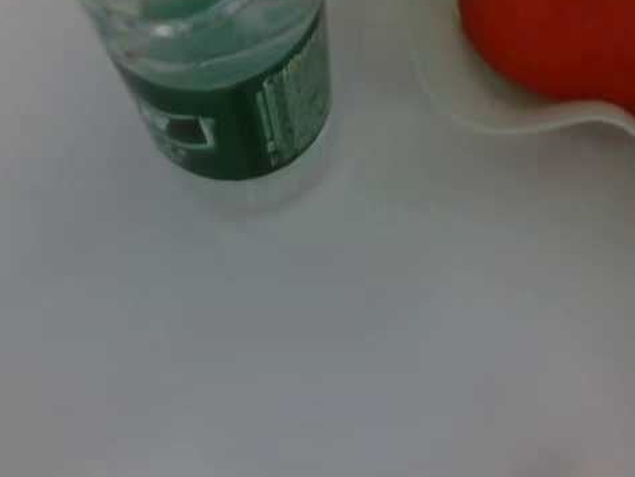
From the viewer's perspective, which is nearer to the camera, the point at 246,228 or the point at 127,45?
the point at 127,45

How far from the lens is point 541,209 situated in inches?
10.44

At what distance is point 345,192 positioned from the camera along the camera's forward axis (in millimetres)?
271

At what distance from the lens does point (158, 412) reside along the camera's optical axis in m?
0.248

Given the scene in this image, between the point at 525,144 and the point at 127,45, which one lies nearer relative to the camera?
the point at 127,45

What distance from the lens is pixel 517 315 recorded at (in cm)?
25.3

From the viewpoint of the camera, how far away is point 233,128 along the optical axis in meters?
0.218

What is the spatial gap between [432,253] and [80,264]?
0.377 ft

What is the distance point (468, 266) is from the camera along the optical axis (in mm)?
260

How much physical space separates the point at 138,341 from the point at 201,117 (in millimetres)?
82

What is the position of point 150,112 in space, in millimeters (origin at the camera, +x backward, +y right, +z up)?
(-220, -45, 34)

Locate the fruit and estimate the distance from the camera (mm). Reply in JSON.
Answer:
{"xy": [589, 23], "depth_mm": 229}

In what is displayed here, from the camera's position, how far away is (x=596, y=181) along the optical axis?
0.878 ft

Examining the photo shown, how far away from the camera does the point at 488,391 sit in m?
0.245

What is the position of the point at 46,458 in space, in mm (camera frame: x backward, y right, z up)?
(-244, -82, -67)

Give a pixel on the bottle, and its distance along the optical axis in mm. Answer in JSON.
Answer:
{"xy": [232, 77], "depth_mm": 199}

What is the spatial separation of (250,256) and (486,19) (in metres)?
0.102

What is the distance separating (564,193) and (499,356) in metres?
0.058
